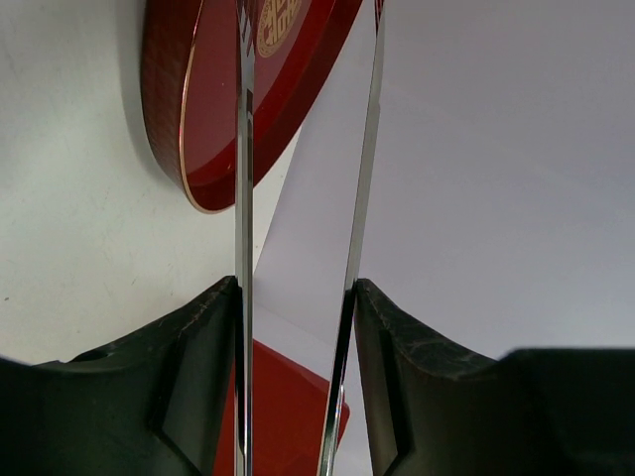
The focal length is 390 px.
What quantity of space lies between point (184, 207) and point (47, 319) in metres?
0.133

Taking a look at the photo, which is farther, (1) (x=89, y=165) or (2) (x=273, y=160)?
(2) (x=273, y=160)

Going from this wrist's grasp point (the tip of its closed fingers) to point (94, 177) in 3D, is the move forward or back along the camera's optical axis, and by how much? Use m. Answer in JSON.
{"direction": "forward", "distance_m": 0.036}

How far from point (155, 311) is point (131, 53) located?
279 mm

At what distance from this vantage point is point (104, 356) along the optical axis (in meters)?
0.074

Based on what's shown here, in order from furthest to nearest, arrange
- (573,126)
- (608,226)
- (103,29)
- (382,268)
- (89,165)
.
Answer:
(382,268)
(608,226)
(573,126)
(89,165)
(103,29)

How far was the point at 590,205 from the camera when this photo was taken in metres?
0.489

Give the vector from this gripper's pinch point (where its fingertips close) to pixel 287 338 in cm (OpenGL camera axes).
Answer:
(-6.2, -26.9, -100.2)

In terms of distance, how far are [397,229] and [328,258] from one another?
0.655 feet

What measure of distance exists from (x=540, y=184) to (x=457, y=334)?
0.441 m

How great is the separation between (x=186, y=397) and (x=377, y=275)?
73.3cm

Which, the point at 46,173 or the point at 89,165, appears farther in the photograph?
the point at 89,165

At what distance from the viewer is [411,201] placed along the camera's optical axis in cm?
61.2

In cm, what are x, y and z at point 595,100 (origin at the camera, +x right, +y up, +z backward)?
(29.7, 14.7, -40.1)

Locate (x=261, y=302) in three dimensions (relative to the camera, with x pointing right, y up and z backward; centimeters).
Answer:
(-14.4, -18.1, -115.6)

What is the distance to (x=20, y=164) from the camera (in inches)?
5.55

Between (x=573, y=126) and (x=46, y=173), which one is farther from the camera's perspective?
(x=573, y=126)

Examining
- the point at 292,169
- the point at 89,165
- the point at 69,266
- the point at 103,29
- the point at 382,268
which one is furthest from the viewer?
the point at 382,268

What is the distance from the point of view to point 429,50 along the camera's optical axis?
432 mm

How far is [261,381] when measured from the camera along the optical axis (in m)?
0.538

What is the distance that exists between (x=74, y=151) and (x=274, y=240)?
2.300 ft

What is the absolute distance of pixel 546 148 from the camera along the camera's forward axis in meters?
0.459

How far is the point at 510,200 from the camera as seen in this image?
53.4 centimetres

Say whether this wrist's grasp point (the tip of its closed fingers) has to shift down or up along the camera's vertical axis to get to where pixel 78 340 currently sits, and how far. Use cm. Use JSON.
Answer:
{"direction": "down", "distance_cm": 5.0}

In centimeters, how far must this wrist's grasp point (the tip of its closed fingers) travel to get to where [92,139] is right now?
11.2

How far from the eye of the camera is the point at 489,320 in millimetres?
756

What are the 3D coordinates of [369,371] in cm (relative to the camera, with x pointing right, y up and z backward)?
(1.6, -3.6, -10.7)
